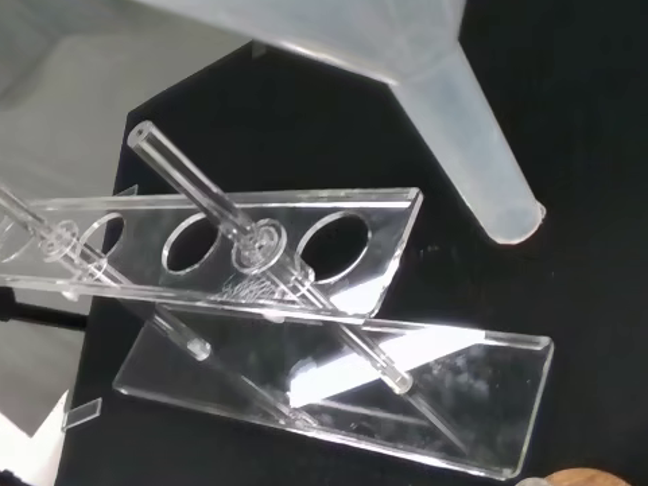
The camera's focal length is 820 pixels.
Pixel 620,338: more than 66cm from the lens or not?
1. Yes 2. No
2. No
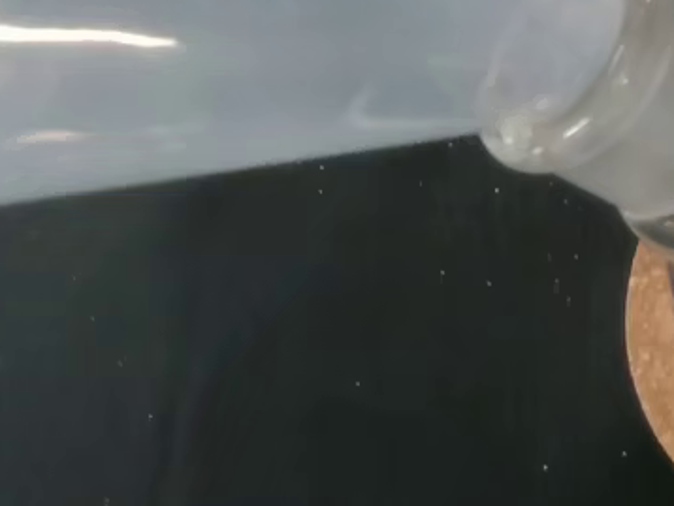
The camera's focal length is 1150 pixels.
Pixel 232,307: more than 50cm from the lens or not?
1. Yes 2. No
2. No
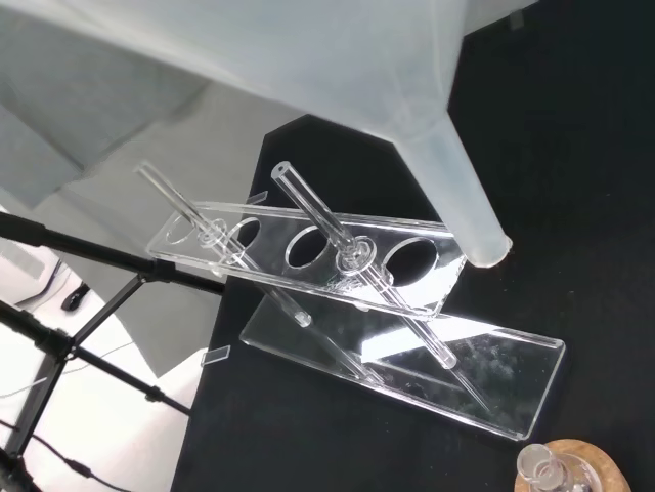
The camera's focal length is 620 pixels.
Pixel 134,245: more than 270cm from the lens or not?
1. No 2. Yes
1. No
